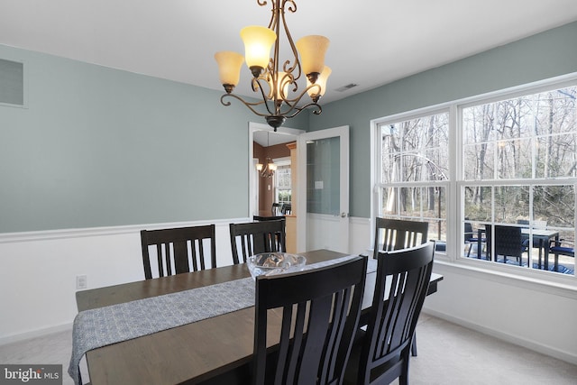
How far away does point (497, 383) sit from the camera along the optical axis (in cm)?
195

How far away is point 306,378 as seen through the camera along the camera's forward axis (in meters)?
0.99

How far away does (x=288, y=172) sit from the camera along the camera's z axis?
7.89m

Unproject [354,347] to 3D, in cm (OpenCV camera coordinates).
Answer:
(35, 81, 156)

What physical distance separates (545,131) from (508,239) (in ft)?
3.11

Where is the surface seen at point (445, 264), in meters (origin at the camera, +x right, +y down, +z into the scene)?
(1.56, 0.71, 2.94)

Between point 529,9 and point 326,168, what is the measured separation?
102 inches

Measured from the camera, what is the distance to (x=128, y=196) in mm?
3096

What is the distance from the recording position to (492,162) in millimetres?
2725

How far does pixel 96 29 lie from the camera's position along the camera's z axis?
229 centimetres

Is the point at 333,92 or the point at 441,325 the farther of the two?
the point at 333,92

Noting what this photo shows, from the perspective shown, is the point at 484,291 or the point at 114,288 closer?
the point at 114,288

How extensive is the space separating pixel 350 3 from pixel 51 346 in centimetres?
349

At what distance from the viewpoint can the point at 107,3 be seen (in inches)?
77.6

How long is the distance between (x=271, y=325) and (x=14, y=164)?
9.17 ft

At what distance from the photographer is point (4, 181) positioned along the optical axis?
2.51 metres

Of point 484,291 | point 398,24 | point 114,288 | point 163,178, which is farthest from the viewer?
point 163,178

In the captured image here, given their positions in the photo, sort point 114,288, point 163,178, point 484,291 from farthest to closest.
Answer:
point 163,178 → point 484,291 → point 114,288

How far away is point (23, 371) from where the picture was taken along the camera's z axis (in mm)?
2035

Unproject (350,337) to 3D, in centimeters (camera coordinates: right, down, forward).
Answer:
(23, 54, 110)

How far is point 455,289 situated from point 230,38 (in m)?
3.05

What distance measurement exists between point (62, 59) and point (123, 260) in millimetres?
1989

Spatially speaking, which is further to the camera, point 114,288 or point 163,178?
point 163,178
